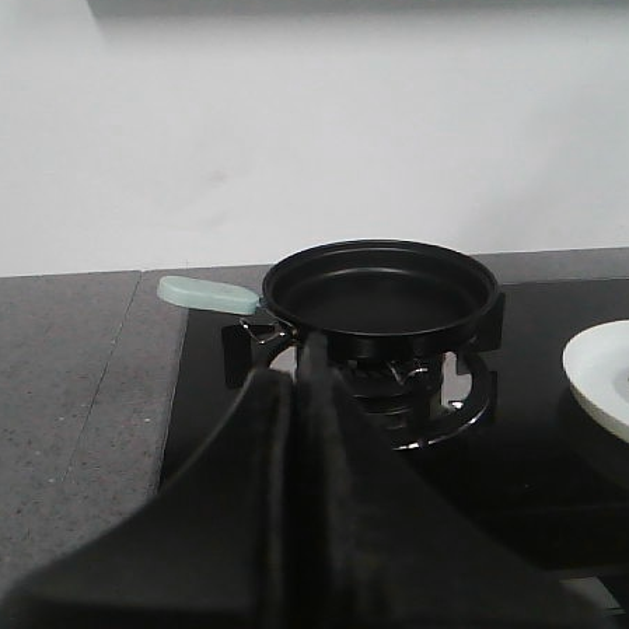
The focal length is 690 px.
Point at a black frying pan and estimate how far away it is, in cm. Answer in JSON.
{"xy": [387, 300], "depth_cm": 54.2}
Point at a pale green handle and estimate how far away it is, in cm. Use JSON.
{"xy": [196, 293], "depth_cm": 41.7}
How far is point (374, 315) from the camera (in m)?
0.52
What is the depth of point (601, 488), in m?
0.41
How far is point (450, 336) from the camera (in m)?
0.43
